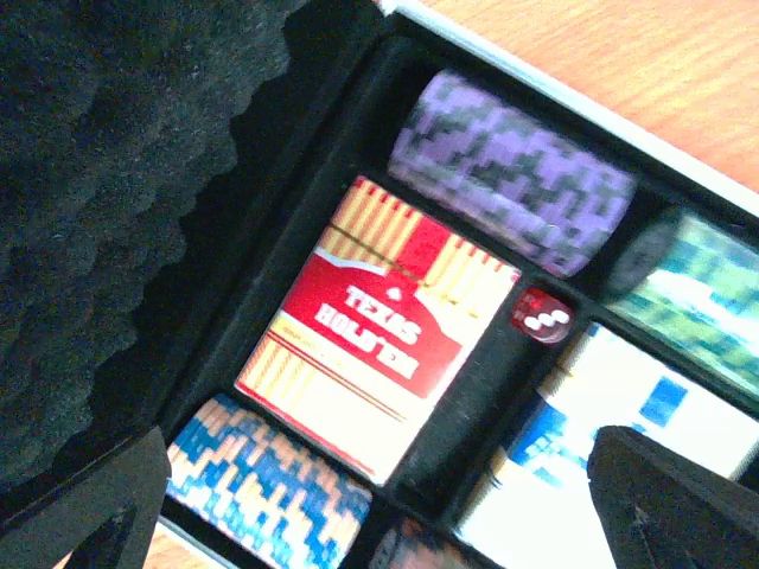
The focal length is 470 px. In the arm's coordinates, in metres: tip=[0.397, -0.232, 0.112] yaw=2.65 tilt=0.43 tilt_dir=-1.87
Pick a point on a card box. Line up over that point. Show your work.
Card box: at (380, 326)
Spot straight below the gripper: (396, 382)
Error right in the picture ≈ -0.005 m
Error up in the picture ≈ 0.020 m
Picture right, in the arm's axes = (cos(yaw), sin(yaw)) = (cos(2.65), sin(2.65)) = (-0.882, 0.472)
Picture up, in the arm's axes = (-sin(yaw), cos(yaw)) = (-0.472, -0.882)
Move = error right × picture right + error up × picture up = -0.005 × (-0.882, 0.472) + 0.020 × (-0.472, -0.882) = (-0.005, -0.020) m
Goal = tip + move = (0.397, -0.232) + (-0.005, -0.020) = (0.392, -0.252) m
Distance to move = √((-0.005)² + (-0.020)²) = 0.021 m
Already lined up (within 0.02 m)? 0.021 ≥ 0.02, so no
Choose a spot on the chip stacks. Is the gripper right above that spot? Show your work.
Chip stacks: at (510, 166)
Spot straight below the gripper: (396, 382)
Error right in the picture ≈ 0.036 m
Error up in the picture ≈ 0.070 m
Picture right, in the arm's axes = (cos(yaw), sin(yaw)) = (cos(2.65), sin(2.65)) = (-0.882, 0.472)
Picture up, in the arm's axes = (-sin(yaw), cos(yaw)) = (-0.472, -0.882)
Move = error right × picture right + error up × picture up = 0.036 × (-0.882, 0.472) + 0.070 × (-0.472, -0.882) = (-0.065, -0.045) m
Goal = tip + move = (0.397, -0.232) + (-0.065, -0.045) = (0.332, -0.277) m
Distance to move = √((-0.065)² + (-0.045)²) = 0.079 m
Lined up (within 0.02 m)? 0.079 ≥ 0.02, so no
